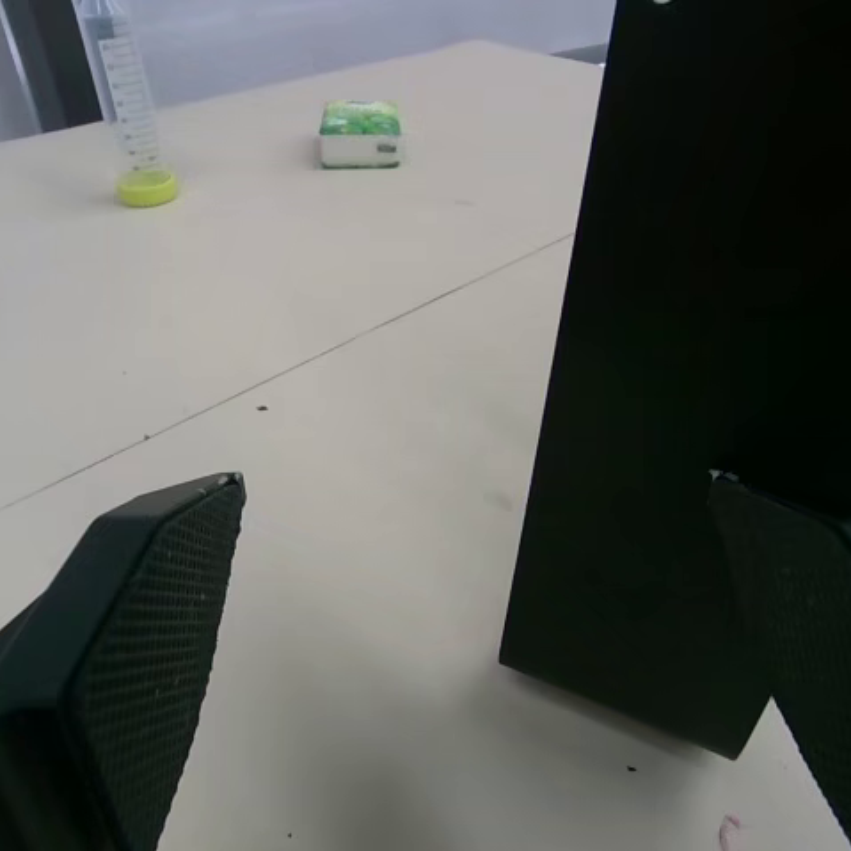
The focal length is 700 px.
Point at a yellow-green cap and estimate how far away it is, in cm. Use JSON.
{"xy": [139, 187], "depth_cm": 40.9}
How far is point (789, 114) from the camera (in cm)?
8.0
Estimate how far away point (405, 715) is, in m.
0.16
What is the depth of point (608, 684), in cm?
14.7
